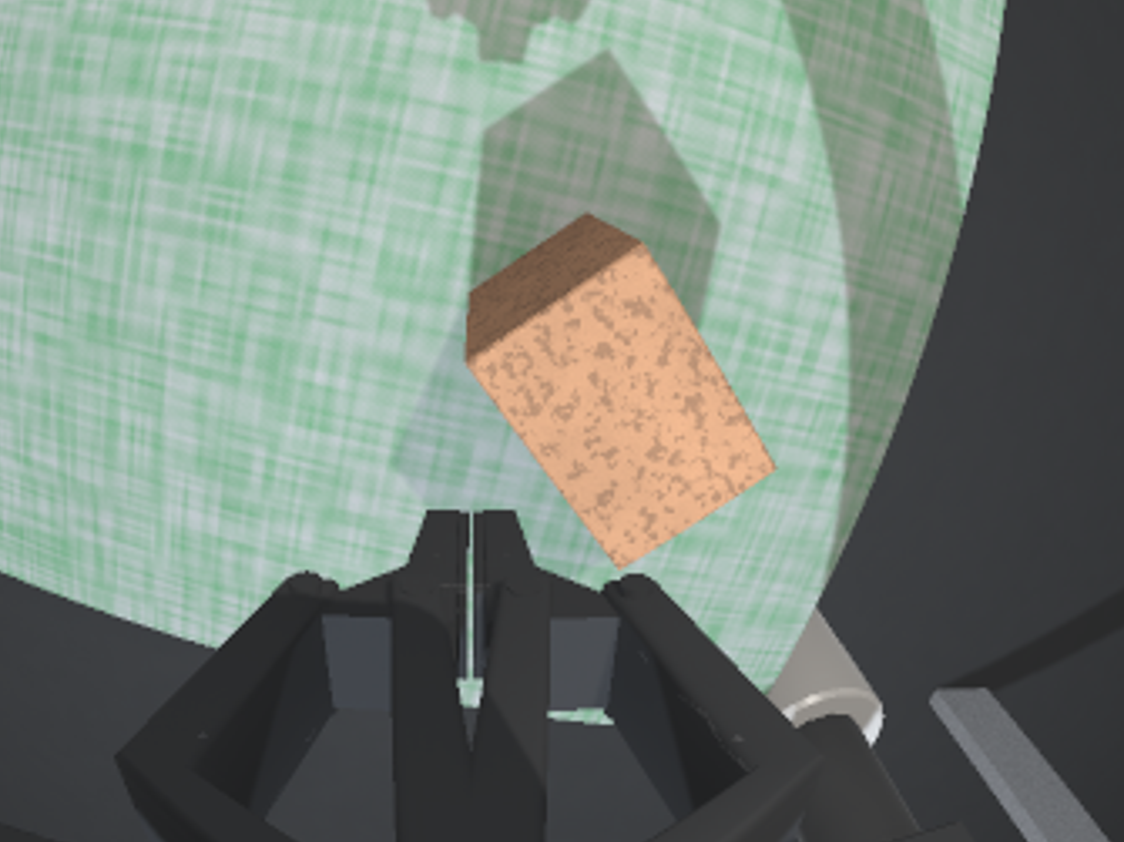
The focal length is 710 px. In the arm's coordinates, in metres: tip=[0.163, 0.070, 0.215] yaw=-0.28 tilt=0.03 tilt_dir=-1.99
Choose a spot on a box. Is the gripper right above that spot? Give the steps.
Box: at (612, 387)
Where the gripper would land: (474, 325)
Offset right in the image ≈ 0.036 m
Offset up in the image ≈ 0.007 m, ignoring height (the point only appears below the landing spot because of the viewpoint)
Image right, in the arm's axes = (cos(yaw), sin(yaw)) = (cos(-0.28), sin(-0.28)) = (0.961, -0.276)
Image up, in the arm's axes = (-sin(yaw), cos(yaw)) = (0.276, 0.961)
Move = offset right × image right + offset up × image up = 0.036 × (0.961, -0.276) + 0.007 × (0.276, 0.961) = (0.037, -0.003) m
Goal = tip + move = (0.163, 0.070) + (0.037, -0.003) = (0.200, 0.067) m
Length of the move = √(0.037² + (-0.003)²) = 0.037 m
Lined up (within 0.02 m)? 0.037 ≥ 0.02, so no
